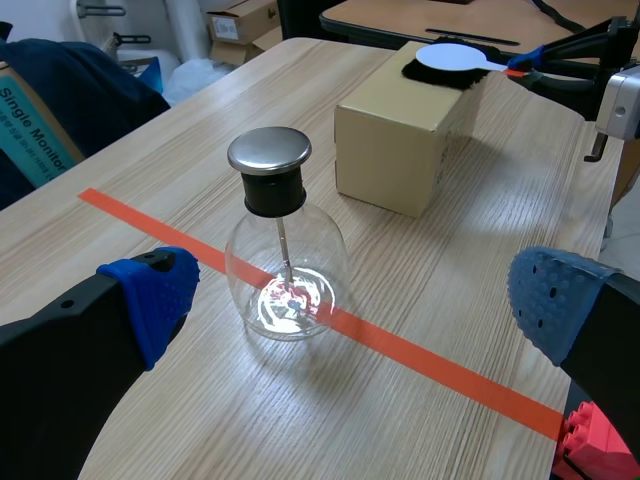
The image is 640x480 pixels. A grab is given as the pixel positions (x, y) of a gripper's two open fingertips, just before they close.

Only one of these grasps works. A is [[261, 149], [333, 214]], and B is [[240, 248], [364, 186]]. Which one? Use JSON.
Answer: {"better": "A", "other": "slips"}

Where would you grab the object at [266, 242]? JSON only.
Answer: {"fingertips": [[226, 210], [332, 182]]}

